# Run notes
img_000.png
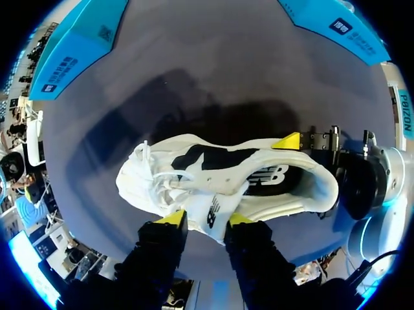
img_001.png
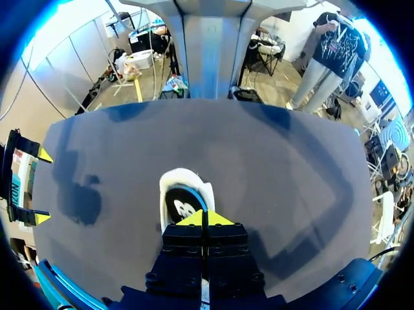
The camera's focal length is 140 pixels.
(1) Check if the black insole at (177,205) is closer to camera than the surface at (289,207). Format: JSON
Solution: {"result": true}
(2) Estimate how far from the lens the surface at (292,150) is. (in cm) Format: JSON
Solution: {"result_cm": 30.4}
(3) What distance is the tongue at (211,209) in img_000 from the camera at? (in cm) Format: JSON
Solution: {"result_cm": 9.9}
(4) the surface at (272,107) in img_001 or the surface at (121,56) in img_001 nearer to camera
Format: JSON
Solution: {"result": "surface at (272,107) in img_001"}
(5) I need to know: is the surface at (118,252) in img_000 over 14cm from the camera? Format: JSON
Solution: {"result": true}
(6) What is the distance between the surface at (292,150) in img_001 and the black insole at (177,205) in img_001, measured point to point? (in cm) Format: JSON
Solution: {"result_cm": 30.5}
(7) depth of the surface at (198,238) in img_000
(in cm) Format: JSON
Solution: {"result_cm": 24.5}
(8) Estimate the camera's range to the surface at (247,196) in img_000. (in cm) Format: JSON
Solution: {"result_cm": 16.8}
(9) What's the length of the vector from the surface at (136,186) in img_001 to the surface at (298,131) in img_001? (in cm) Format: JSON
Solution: {"result_cm": 44.6}
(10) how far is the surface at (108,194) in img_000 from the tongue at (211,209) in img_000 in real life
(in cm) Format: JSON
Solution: {"result_cm": 28.2}
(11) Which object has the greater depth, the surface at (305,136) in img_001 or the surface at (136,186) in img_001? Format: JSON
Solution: {"result": "surface at (305,136) in img_001"}
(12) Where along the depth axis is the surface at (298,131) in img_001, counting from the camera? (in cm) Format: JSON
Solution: {"result_cm": 32.5}
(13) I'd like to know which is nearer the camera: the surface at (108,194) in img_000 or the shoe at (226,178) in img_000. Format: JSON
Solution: {"result": "shoe at (226,178) in img_000"}
